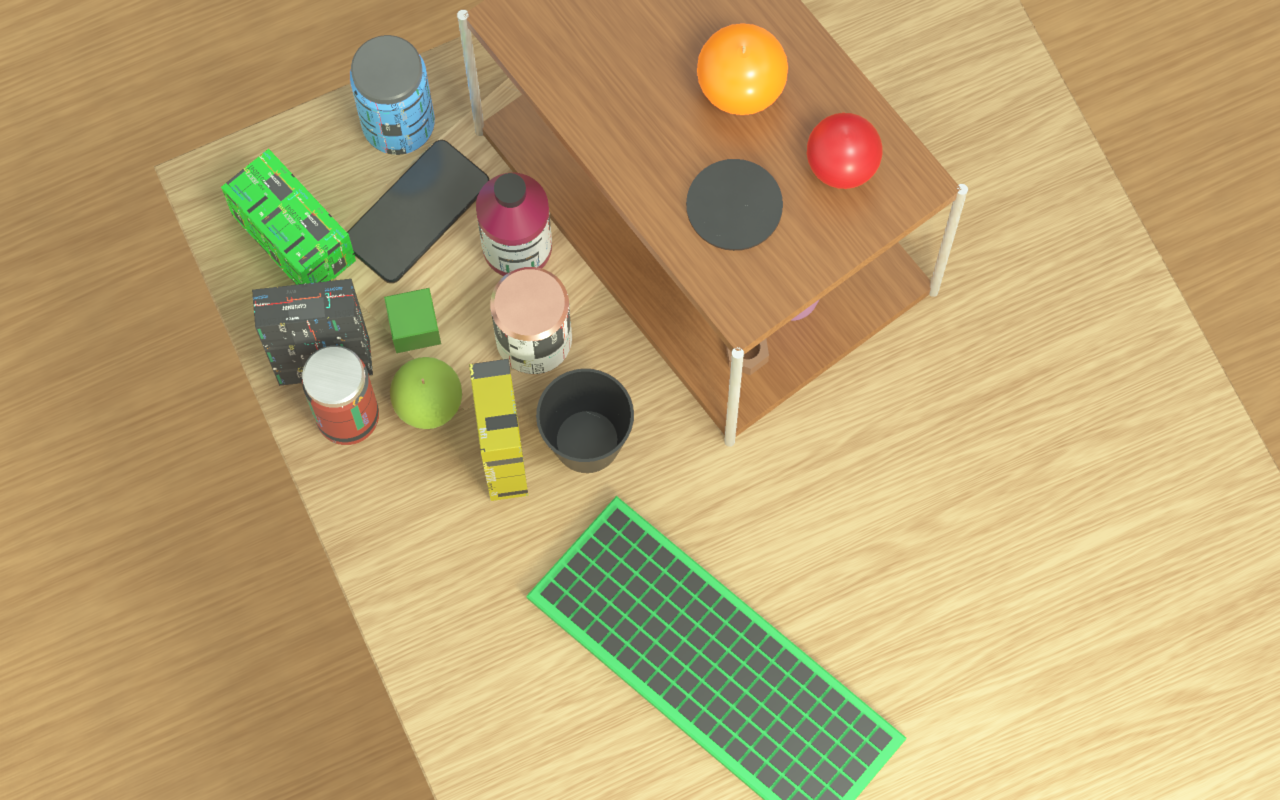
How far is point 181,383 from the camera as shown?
3.505m

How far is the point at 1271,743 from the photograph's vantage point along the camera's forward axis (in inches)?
104.61

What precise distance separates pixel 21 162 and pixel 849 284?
1.294 meters

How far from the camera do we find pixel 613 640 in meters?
2.671

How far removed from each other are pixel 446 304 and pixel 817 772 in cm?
58.4

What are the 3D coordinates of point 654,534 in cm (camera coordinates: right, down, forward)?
(1.4, 12.8, 270.5)

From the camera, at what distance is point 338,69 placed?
11.908ft

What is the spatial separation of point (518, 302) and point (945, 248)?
40.3 cm

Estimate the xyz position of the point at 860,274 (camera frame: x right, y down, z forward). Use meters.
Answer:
(0.215, -0.122, 2.778)

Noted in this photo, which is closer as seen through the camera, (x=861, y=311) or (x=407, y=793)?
(x=861, y=311)

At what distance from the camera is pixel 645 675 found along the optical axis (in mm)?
2661

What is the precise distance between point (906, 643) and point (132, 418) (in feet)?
3.959

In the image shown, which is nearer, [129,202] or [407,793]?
[407,793]

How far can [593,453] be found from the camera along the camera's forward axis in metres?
2.739

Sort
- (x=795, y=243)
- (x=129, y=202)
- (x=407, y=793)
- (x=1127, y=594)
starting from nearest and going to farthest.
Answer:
(x=795, y=243), (x=1127, y=594), (x=407, y=793), (x=129, y=202)

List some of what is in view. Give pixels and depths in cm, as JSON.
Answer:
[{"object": "jar", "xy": [340, 395], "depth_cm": 262.2}, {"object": "box", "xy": [498, 429], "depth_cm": 257.6}]

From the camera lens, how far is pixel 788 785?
2.630 m

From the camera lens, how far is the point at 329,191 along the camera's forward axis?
282.5 cm
